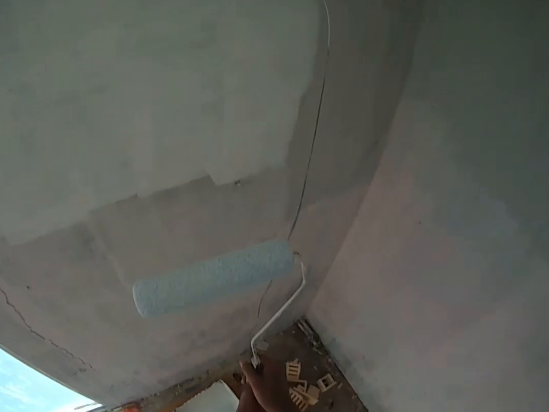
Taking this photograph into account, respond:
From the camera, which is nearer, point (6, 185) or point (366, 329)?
point (6, 185)

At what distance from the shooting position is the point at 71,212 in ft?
1.93

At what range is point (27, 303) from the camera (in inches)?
25.97

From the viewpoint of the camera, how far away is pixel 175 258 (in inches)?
37.16

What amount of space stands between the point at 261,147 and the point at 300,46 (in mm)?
299

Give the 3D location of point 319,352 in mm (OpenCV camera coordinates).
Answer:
(419, 1168, 2361)

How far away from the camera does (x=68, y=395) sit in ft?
4.23

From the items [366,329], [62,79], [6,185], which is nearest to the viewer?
[62,79]

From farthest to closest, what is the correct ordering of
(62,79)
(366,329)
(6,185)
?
(366,329), (6,185), (62,79)

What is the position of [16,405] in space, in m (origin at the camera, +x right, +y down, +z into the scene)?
(-1.459, 1.231, 1.112)

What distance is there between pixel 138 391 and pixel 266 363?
175.1 cm

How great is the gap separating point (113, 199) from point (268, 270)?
42.6cm

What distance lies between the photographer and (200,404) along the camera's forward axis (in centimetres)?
121.7

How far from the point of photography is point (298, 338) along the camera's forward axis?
242.1 centimetres

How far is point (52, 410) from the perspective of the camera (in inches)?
52.95

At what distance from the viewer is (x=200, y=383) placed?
199.1cm

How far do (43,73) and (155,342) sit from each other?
4.270 ft

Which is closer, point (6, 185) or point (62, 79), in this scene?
point (62, 79)

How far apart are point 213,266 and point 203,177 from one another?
0.41m

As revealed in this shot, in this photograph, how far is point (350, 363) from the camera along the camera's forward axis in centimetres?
206.4

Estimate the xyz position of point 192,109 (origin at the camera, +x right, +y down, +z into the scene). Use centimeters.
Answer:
(-16.7, -20.5, 62.4)

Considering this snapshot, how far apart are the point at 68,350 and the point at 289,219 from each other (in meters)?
1.02
